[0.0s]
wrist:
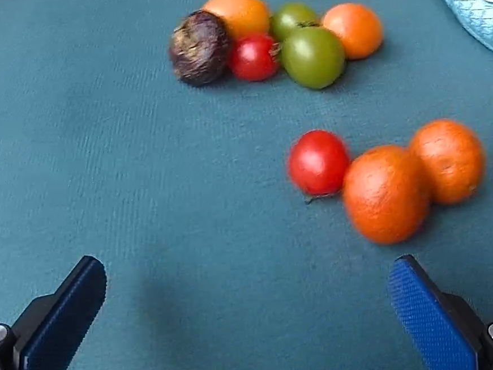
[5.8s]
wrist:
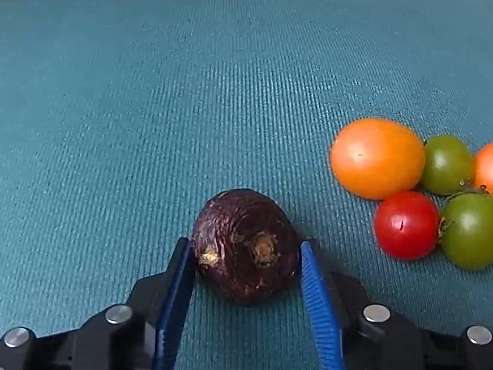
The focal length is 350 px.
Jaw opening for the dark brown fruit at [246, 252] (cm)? 3.5 cm
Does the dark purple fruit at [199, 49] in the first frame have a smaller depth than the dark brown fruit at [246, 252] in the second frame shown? no
